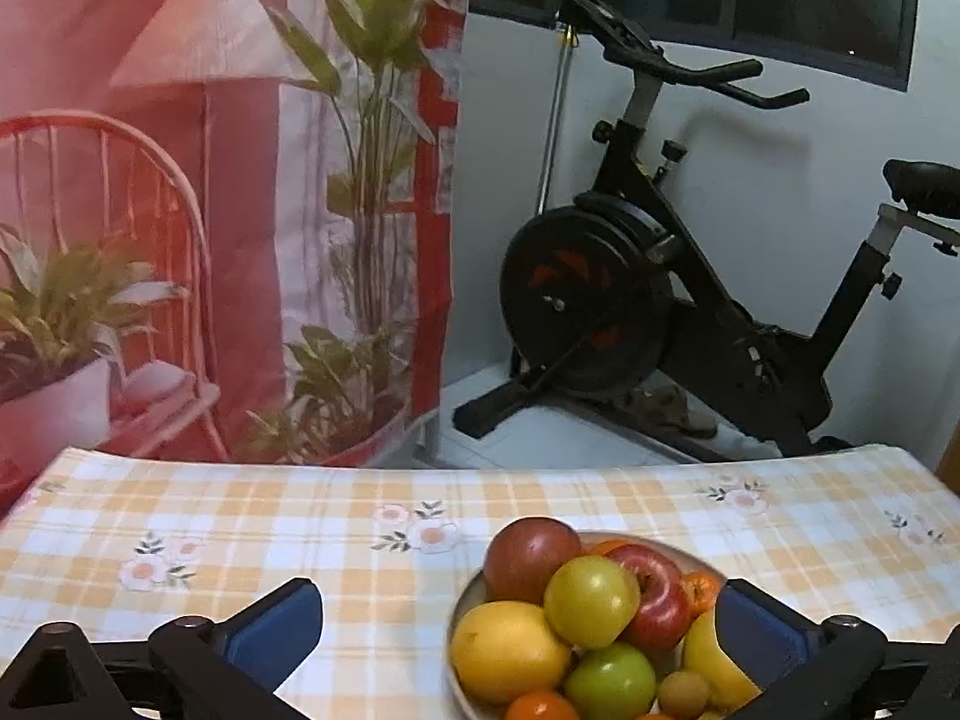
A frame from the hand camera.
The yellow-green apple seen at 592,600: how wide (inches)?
1.7 inches
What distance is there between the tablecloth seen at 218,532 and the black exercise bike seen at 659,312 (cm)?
109.0 centimeters
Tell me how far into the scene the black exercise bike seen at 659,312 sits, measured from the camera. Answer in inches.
51.0 inches
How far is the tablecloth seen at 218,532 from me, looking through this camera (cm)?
40.8 centimeters
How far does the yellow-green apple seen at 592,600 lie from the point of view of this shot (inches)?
11.2 inches
